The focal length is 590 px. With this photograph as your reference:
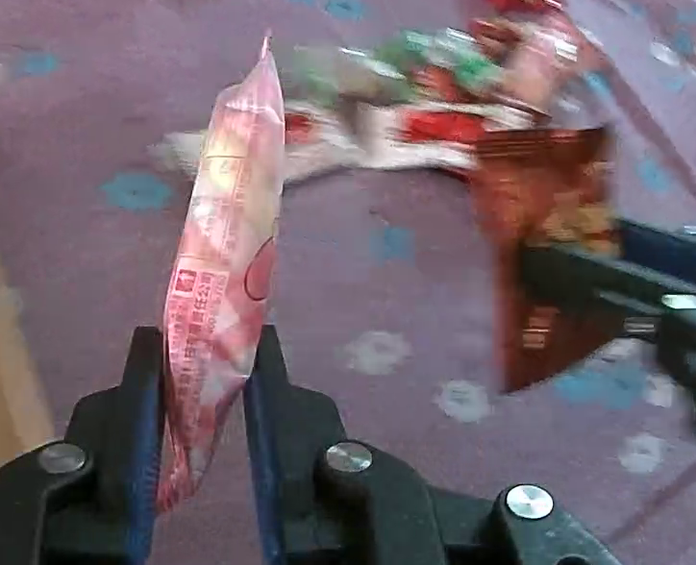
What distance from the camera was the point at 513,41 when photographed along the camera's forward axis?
304mm

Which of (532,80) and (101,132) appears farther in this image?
(532,80)

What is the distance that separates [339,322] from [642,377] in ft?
0.472

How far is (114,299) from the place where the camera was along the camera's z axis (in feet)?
0.655

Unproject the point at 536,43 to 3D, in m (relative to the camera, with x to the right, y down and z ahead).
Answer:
(0.111, -0.126, 0.302)

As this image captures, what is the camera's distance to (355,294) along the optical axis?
227mm

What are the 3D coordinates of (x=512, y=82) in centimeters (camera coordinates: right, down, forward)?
(8.9, -9.8, 28.6)

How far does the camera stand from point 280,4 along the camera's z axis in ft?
0.966

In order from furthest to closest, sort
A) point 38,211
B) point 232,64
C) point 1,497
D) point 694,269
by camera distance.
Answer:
point 232,64, point 38,211, point 694,269, point 1,497

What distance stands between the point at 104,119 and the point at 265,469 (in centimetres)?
20.0

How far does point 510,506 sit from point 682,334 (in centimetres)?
8.6

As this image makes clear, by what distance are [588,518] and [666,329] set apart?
4.05 inches

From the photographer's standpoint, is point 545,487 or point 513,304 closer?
point 513,304

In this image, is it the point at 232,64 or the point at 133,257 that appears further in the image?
the point at 232,64

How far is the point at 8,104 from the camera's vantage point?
0.222m

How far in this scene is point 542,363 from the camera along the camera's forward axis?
18.1cm

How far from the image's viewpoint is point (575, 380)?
23.5 cm

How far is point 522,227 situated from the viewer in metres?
0.174

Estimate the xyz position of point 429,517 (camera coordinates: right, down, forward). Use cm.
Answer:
(1.2, 3.1, 7.5)

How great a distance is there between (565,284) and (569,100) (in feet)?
0.643

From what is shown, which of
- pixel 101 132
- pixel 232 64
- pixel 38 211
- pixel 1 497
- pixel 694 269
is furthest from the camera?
pixel 232 64

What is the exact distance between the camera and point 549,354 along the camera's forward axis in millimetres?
179

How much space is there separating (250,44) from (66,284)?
0.153 meters
